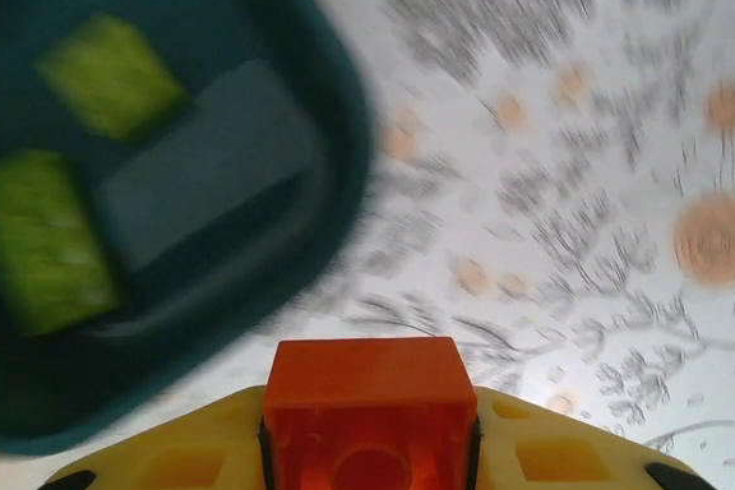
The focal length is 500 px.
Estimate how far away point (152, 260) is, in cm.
19.9
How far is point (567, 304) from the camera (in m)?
0.207
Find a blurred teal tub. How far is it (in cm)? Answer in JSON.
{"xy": [336, 180], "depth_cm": 19.4}
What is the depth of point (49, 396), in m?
0.161
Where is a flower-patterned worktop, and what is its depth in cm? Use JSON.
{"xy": [585, 218], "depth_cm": 20.6}
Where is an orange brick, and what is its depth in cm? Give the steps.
Location: (370, 429)
Edge pixels: (267, 437), (470, 437)
Span in pixels = 470 - 267 = 203 px
True span ≈ 2.9 cm
Depth = focal length × true span / span in pixels = 500 × 2.9 / 203 = 7.1 cm
